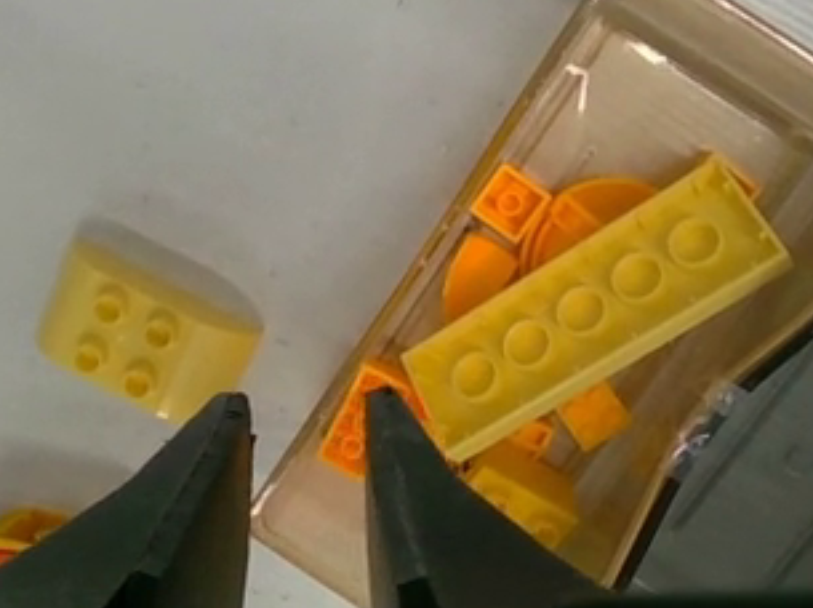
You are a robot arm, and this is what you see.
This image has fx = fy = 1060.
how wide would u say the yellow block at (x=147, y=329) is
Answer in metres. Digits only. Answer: 0.035
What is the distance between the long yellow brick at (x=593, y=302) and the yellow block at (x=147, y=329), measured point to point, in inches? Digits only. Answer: 4.8
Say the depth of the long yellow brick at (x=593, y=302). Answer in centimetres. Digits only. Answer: 26.3
